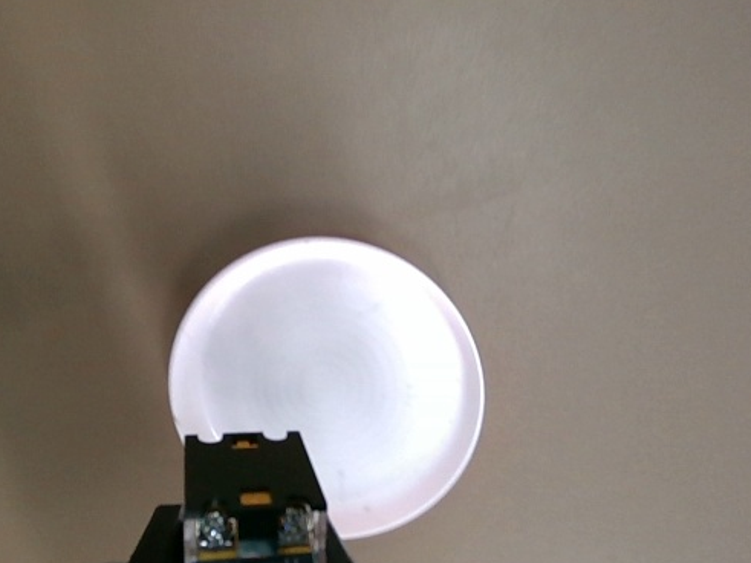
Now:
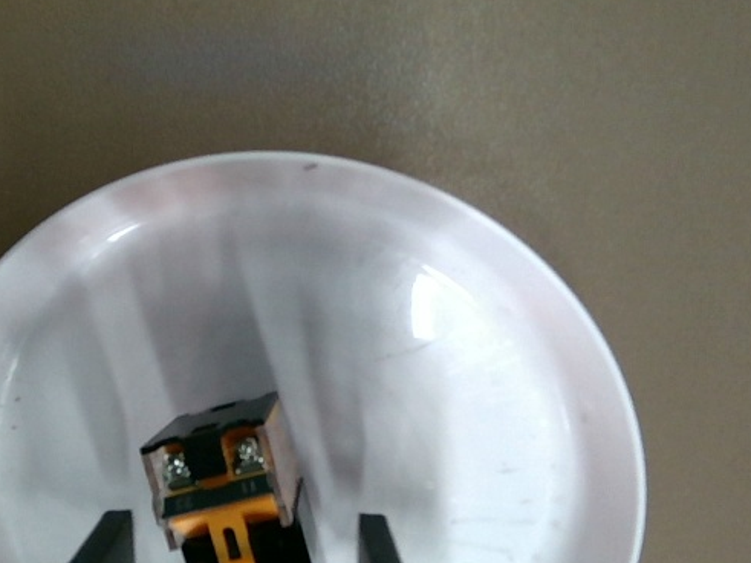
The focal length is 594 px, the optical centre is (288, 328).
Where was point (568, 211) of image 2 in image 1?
[425, 235]
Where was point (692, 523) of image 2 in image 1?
[527, 368]
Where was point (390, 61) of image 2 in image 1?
[335, 189]
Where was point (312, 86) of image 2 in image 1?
[305, 205]
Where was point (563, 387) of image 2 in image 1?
[439, 312]
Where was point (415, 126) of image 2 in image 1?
[351, 213]
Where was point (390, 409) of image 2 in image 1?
[367, 336]
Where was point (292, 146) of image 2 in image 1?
[302, 231]
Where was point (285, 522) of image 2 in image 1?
moved
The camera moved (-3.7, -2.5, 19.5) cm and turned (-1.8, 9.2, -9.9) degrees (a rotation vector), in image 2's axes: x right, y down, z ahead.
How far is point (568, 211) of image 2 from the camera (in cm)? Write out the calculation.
In image 1: (425, 235)
Lens distortion: small
Corrected for the turn = (425, 235) rotated by (1.8, -9.2, 9.9) degrees = (343, 235)
Disparity in x = 343 - 568 = -225 px
Pixels from centre = 343 - 288 = 55 px
Depth = (focal length * move right - pixels from centre * move ahead) / disparity = (594 * (-3.7) - 55 * 19.5) / (-225) = (-2197.8 - 1072.5) / (-225) = -3270.3 / (-225) = 14.5 cm
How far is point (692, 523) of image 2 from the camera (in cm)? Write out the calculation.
In image 1: (527, 368)
Lens distortion: small
Corrected for the turn = (527, 368) rotated by (1.8, -9.2, 9.9) degrees = (414, 378)
Disparity in x = 414 - 692 = -278 px
Pixels from centre = 414 - 288 = 126 px
Depth = (focal length * move right - pixels from centre * move ahead) / disparity = (594 * (-3.7) - 126 * 19.5) / (-278) = (-2197.8 - 2457) / (-278) = -4654.8 / (-278) = 16.7 cm
